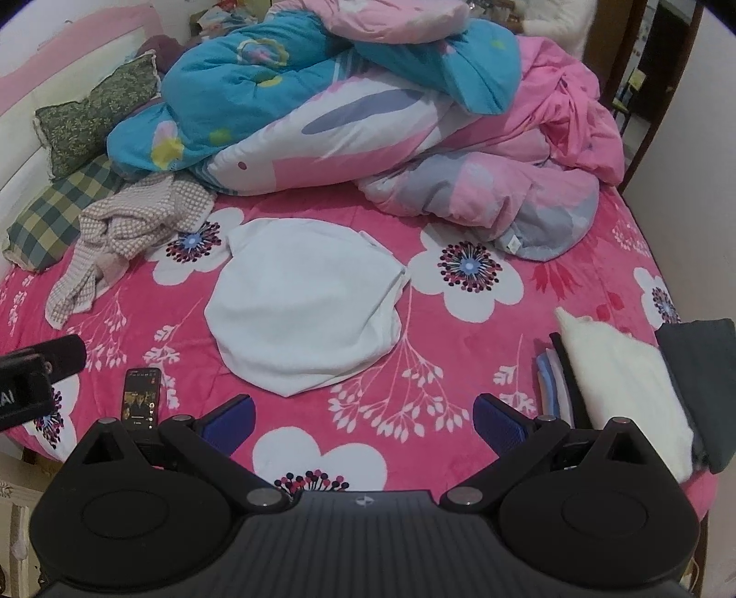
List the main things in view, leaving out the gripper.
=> bed, bedding, pillows, folded clothes, white cloth, checked cloth, phone
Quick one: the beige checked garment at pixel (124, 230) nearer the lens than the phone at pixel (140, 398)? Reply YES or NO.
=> NO
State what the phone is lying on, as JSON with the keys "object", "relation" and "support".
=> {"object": "phone", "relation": "on", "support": "bed"}
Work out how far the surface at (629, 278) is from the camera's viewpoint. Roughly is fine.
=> 0.66 m
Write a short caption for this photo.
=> Robot gripper over a bed with laundry
